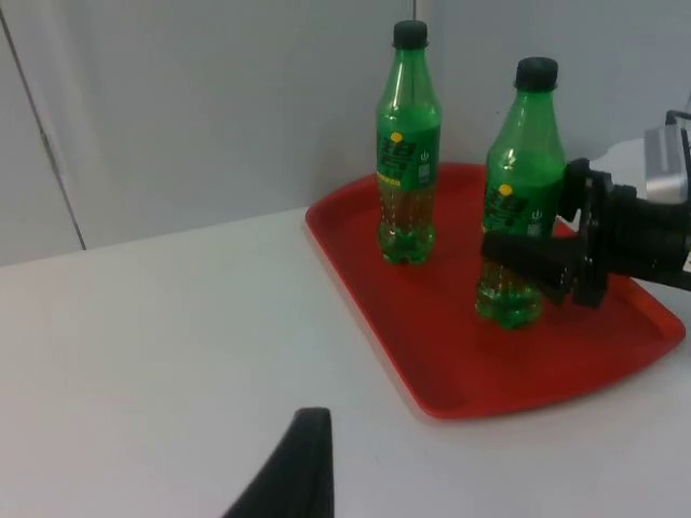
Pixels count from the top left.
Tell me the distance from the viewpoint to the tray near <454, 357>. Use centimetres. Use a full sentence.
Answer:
From where the picture was taken, the tray near <454, 357> is about 57.6 centimetres away.
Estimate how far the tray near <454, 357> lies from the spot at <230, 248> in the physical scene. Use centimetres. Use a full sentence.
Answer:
The tray near <454, 357> lies at a distance from the spot at <230, 248> of about 28.3 centimetres.
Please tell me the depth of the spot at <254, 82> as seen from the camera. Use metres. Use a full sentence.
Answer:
From the viewpoint of this photo, the spot at <254, 82> is 0.661 metres away.
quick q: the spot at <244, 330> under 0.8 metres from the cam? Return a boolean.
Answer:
true
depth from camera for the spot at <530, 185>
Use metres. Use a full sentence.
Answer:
The depth of the spot at <530, 185> is 0.507 metres.
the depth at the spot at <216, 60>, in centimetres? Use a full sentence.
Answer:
Looking through the camera, the spot at <216, 60> is about 63.7 centimetres away.
